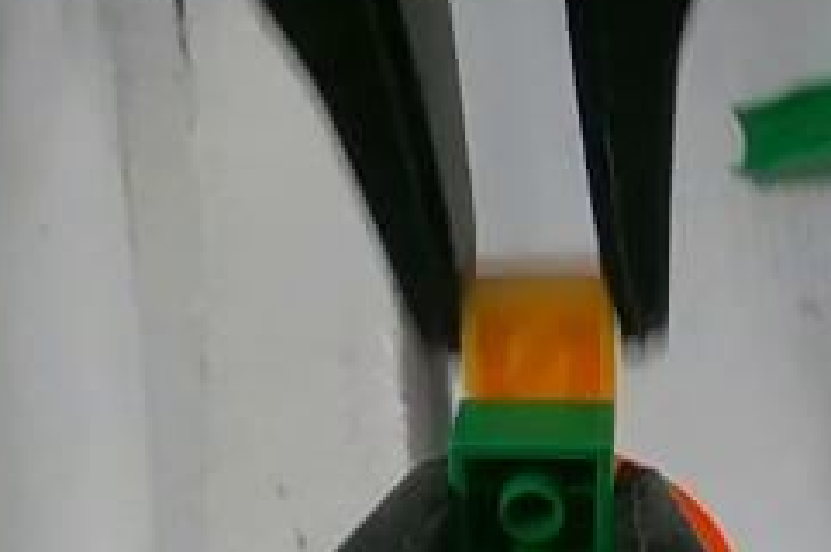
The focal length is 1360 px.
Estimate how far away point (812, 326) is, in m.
0.300
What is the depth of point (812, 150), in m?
0.288
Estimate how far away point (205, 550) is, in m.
0.414
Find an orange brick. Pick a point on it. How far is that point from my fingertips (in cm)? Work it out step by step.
Where the fingertips would meet: at (537, 496), depth ≈ 14.9 cm
Orange brick: at (539, 332), depth ≈ 13.8 cm
Forward = object depth − fingertip depth = 13.8 − 14.9 = -1.1 cm
Right of the fingertips ≈ 0.1 cm
Down from the fingertips ≈ -1.8 cm
Total distance = √(forward² + right² + down²) = √((-1.1)² + 0.1² + (-1.8)²) = 2.1 cm
